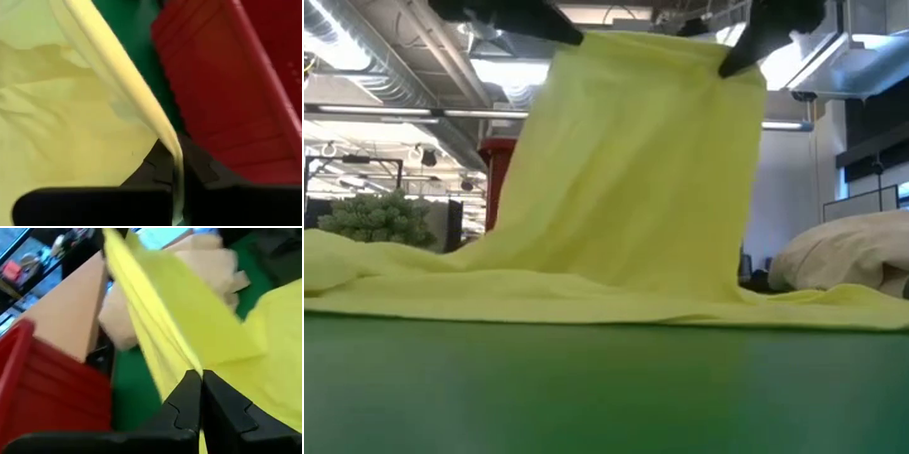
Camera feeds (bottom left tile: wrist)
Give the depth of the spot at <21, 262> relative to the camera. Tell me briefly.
Maybe 2556mm.
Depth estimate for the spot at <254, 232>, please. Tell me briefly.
472mm from the camera.
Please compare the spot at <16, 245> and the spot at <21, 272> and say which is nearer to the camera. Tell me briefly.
The spot at <21, 272> is in front.
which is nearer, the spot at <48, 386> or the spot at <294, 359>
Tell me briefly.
The spot at <294, 359> is closer to the camera.
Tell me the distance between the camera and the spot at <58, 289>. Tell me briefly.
Roughly 1130mm from the viewpoint.
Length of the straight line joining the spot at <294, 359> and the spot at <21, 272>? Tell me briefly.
2597mm
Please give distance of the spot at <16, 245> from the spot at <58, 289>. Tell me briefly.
It comes to 2599mm.
